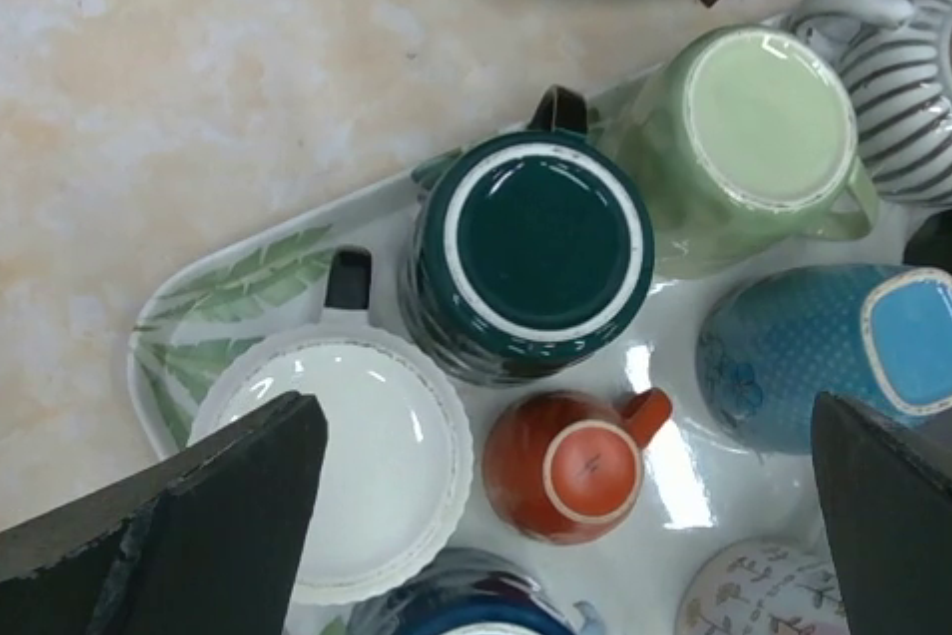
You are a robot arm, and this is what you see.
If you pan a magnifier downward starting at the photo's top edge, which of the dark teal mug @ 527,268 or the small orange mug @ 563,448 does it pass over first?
The dark teal mug
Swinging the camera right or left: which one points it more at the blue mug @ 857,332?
Right
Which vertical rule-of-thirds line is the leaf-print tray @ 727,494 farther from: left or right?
Left
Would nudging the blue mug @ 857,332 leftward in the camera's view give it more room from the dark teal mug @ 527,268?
No
